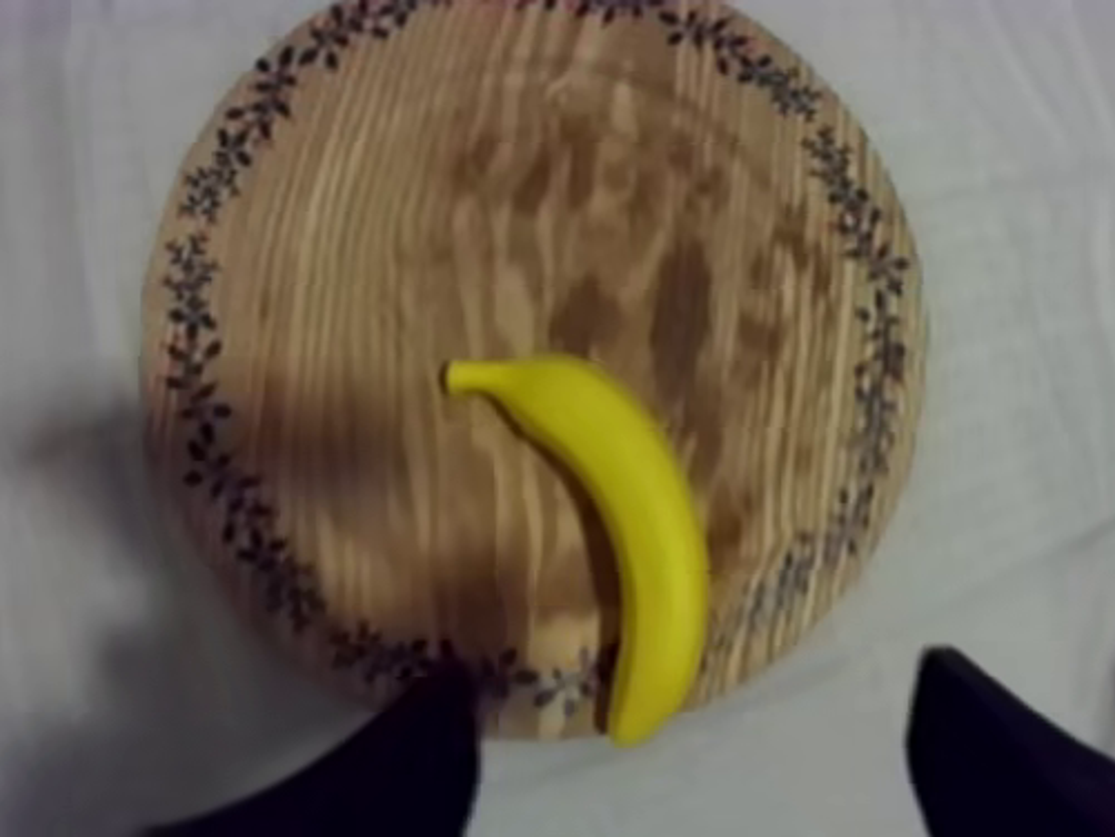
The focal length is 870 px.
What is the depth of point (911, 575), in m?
0.388
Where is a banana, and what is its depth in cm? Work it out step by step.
Pixel: (570, 406)
Endpoints: (532, 360), (688, 692)
Apparent size = √((688 - 532)² + (692 - 360)²) = 367 px
Physical size ≈ 14.3 cm
Depth = focal length · physical size / apparent size = 870 · 14.3 / 367 = 33.9 cm
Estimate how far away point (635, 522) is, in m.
0.327
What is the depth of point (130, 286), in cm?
30.2
